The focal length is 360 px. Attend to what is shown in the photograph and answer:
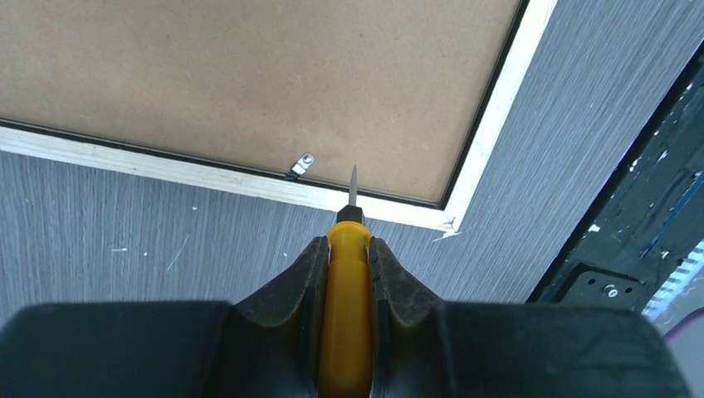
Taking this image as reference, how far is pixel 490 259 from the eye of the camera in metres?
0.295

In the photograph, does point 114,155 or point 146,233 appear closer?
point 114,155

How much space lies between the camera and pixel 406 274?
0.331 feet

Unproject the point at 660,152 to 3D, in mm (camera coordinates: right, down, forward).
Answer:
(228, -36, 262)

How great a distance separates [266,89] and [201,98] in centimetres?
3.8

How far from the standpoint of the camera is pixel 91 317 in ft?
0.110

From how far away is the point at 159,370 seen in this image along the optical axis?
1.20 inches

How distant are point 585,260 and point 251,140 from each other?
28.8 cm

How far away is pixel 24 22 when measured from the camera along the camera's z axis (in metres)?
0.184

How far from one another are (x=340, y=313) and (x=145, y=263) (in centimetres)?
22.3

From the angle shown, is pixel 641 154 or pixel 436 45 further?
pixel 641 154

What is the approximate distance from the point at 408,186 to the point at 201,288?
0.587ft

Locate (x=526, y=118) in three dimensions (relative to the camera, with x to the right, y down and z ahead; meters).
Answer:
(0.119, -0.056, 0.242)

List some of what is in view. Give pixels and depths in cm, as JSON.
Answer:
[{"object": "small metal clip", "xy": [301, 164], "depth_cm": 23.2}, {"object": "yellow-handled screwdriver", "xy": [347, 307], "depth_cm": 10.4}]

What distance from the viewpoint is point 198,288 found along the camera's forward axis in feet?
0.921

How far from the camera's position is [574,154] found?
0.257m

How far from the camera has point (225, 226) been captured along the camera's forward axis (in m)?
0.259
